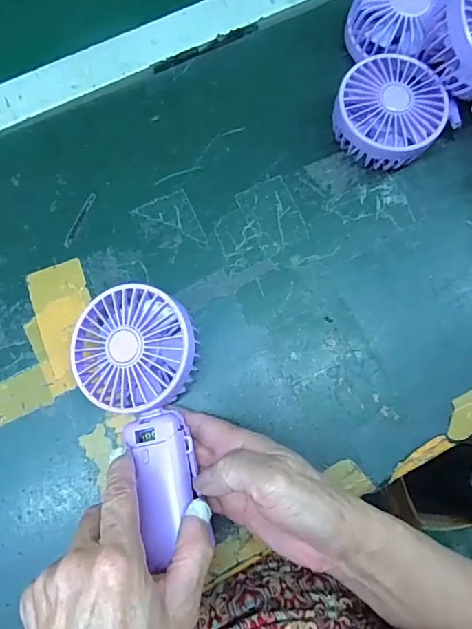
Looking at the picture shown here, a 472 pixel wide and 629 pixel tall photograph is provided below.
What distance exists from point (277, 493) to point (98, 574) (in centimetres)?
9.6

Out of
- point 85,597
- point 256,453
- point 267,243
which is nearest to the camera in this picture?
point 85,597

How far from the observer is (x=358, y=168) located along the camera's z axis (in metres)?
0.39

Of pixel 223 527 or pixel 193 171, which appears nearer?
pixel 223 527

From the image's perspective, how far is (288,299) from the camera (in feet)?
1.19

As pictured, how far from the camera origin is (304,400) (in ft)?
1.13

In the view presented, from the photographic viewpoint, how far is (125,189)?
380mm

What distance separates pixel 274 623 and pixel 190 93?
1.406 feet

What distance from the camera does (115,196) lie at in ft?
1.24

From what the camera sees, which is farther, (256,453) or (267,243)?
(267,243)

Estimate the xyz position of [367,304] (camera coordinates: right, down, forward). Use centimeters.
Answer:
(10.7, -0.8, 36.2)

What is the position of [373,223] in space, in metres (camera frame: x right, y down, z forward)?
(0.116, -0.077, 0.379)

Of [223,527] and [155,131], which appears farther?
[155,131]

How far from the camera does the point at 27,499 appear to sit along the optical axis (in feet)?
1.06

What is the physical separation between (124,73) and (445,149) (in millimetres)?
291

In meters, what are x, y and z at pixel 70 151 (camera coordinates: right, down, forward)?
(-0.142, -0.140, 0.384)

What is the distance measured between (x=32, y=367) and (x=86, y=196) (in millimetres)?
147

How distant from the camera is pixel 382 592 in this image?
26.8cm

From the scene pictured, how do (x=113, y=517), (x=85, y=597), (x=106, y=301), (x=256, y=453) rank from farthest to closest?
(x=106, y=301), (x=256, y=453), (x=113, y=517), (x=85, y=597)

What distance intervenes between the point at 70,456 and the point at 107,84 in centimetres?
31.3

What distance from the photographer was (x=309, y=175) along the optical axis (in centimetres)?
38.6

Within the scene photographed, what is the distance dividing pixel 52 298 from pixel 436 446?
31.9 centimetres

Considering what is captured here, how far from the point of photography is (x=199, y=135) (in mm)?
393
